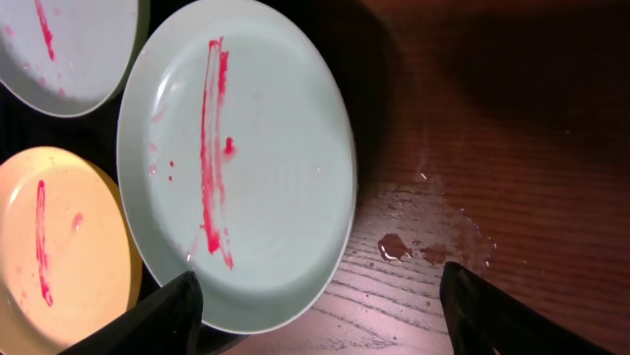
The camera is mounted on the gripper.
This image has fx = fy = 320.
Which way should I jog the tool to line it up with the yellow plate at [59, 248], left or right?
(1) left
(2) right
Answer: (1) left
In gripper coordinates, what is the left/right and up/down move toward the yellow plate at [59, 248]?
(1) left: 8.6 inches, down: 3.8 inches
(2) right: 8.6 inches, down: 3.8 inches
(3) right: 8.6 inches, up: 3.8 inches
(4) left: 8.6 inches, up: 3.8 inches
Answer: (1) left: 8.6 inches, down: 3.8 inches
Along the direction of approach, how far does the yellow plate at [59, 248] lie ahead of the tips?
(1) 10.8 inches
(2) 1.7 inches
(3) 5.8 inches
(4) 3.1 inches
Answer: (3) 5.8 inches
